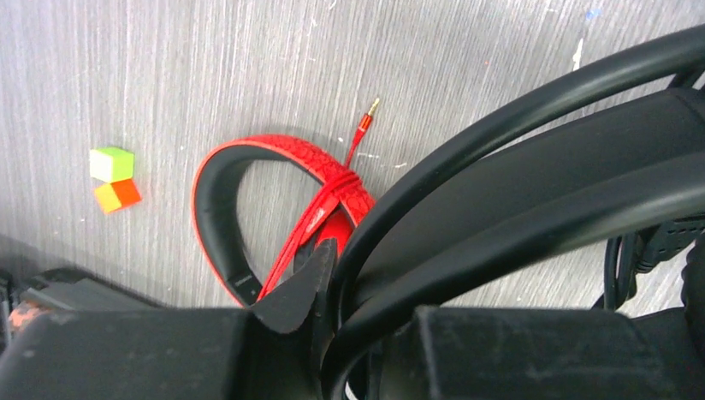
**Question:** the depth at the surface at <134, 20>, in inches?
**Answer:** The surface at <134, 20> sits about 12 in away.

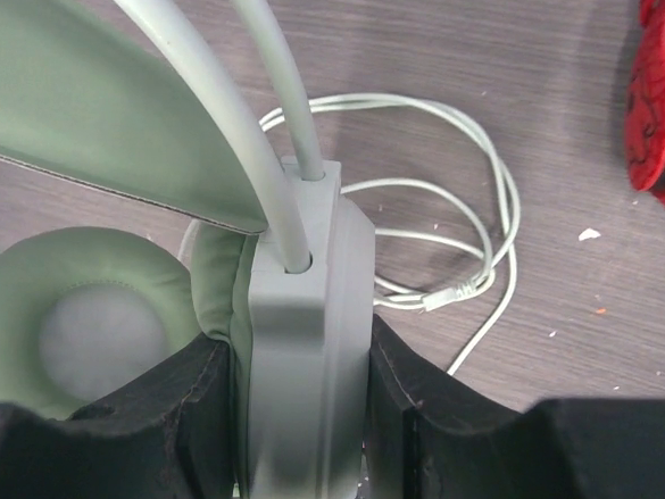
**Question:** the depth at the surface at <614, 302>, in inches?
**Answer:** The surface at <614, 302> sits about 11 in away.

